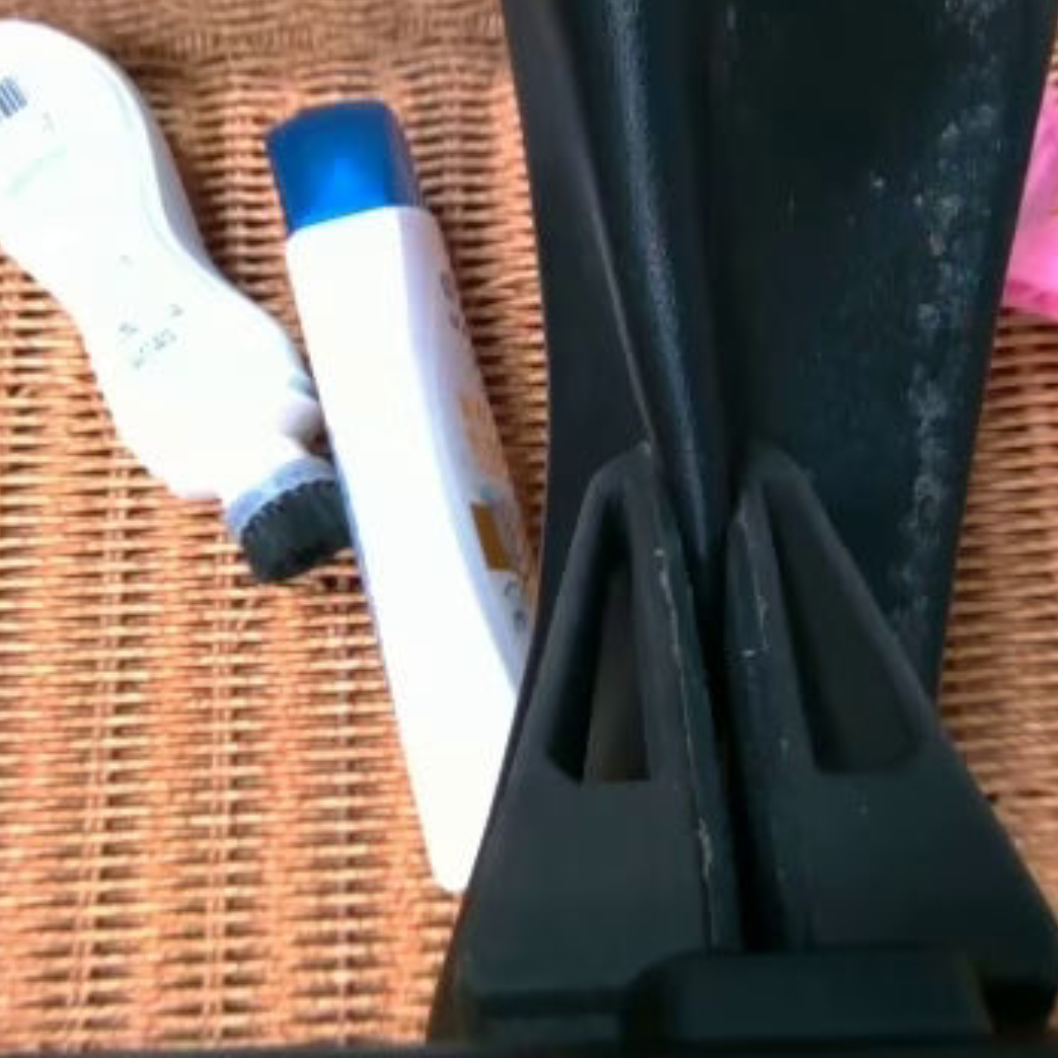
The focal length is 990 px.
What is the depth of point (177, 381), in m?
0.210
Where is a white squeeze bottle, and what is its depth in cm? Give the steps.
Pixel: (405, 414)
Edge pixels: (348, 508), (504, 471)
Apparent span = sqrt((504 - 348)**2 + (508 - 471)**2) = 160 px
Physical span ~ 3.3 cm
Depth = focal length * physical span / apparent span = 990 * 3.3 / 160 = 20.4 cm
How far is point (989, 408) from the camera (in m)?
0.240
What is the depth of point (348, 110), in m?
0.212
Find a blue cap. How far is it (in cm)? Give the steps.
Pixel: (338, 150)
Edge pixels: (275, 176), (406, 148)
Apparent span = sqrt((406 - 275)**2 + (176 - 148)**2) = 134 px
Physical span ~ 2.9 cm
Depth = focal length * physical span / apparent span = 990 * 2.9 / 134 = 21.4 cm
